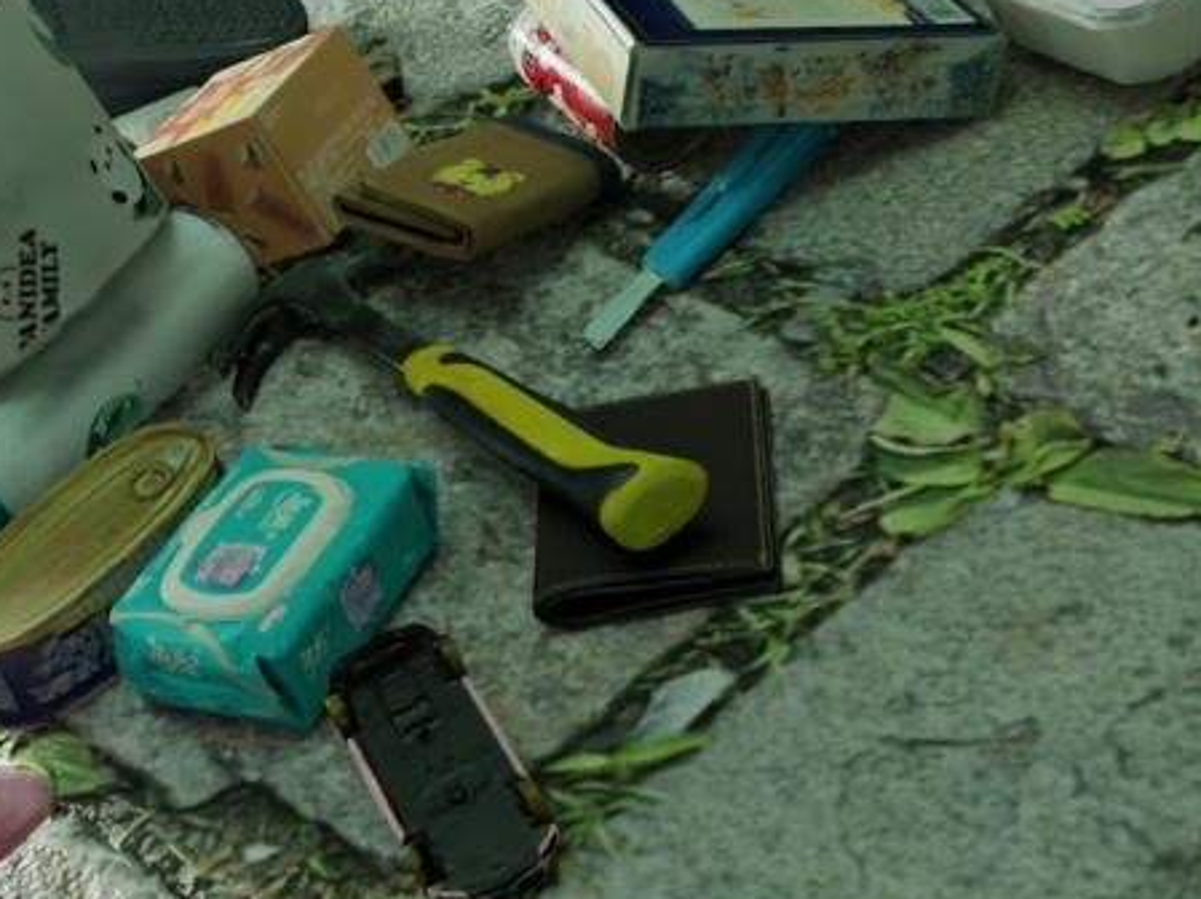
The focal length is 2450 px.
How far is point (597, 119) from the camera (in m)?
1.201
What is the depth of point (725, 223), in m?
1.112
